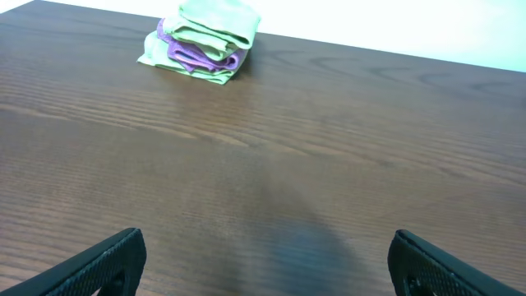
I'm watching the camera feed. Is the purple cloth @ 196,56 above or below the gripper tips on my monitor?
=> Above
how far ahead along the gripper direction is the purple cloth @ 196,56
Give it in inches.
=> Around 13.2 inches
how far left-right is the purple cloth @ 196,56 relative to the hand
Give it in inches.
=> 3.9 inches left
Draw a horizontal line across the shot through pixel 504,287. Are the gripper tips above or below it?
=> Above
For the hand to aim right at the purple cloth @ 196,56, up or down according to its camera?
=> Up
